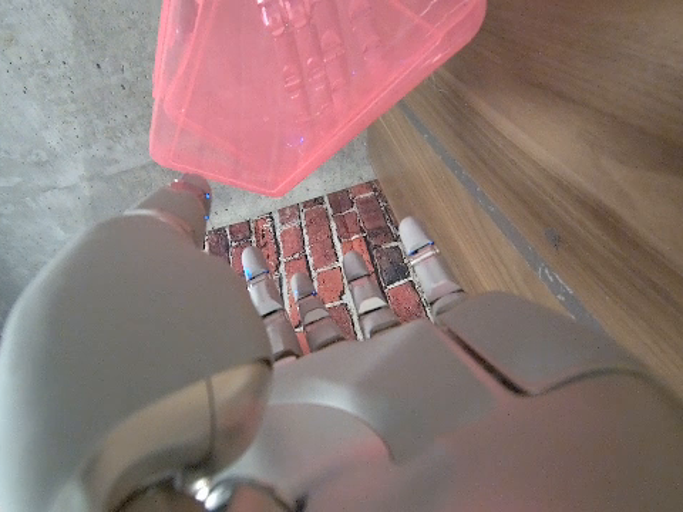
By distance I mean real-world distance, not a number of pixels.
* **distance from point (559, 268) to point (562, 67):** 13.3 centimeters
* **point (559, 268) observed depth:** 28.2 centimeters
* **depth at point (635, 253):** 21.9 centimeters
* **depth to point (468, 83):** 35.3 centimeters
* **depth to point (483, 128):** 34.5 centimeters
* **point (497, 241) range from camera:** 36.3 centimeters
